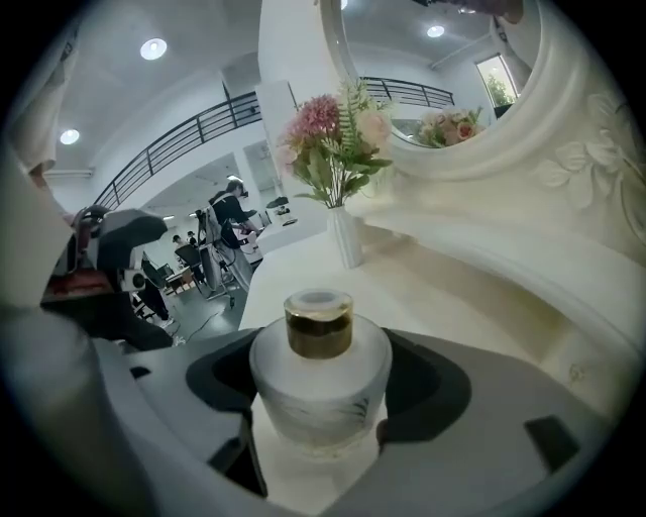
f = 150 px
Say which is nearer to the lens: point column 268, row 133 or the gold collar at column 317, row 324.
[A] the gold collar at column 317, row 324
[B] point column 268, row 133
[A] the gold collar at column 317, row 324
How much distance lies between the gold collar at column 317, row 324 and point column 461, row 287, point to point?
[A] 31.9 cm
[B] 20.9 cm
[B] 20.9 cm
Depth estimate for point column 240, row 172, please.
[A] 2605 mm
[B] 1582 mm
[A] 2605 mm
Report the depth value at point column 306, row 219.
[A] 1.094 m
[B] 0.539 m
[A] 1.094 m
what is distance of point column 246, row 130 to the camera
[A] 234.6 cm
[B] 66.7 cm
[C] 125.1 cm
[A] 234.6 cm
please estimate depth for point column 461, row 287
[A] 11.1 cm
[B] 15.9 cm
[B] 15.9 cm
